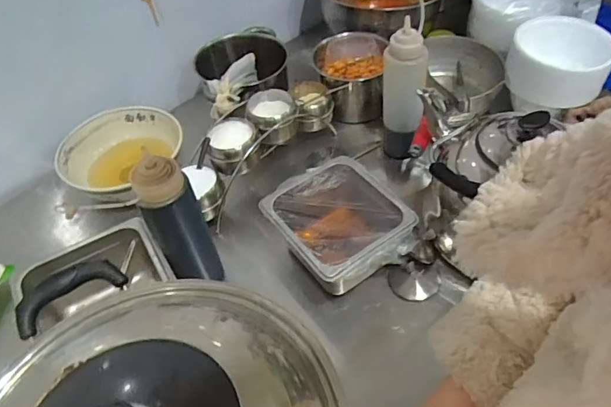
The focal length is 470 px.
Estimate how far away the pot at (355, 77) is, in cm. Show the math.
Edges: (350, 32), (350, 124)
True size ≈ 17.9 cm
Apparent size = 124 − 32 = 92 px
Depth = focal length × true size / apparent size = 470 × 17.9 / 92 = 91.4 cm
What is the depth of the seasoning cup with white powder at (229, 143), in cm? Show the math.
Edges: (230, 117), (230, 174)
True size ≈ 9.1 cm
Apparent size = 174 − 117 = 57 px
Depth = focal length × true size / apparent size = 470 × 9.1 / 57 = 75.0 cm
